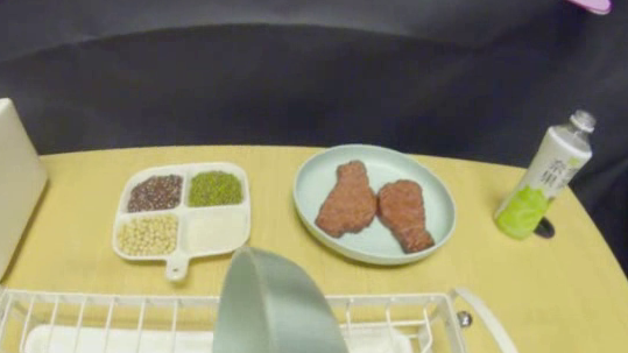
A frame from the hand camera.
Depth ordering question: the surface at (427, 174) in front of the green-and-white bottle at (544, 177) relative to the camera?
No
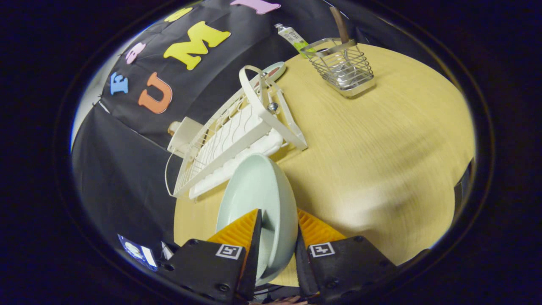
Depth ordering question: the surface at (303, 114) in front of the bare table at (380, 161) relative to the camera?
No
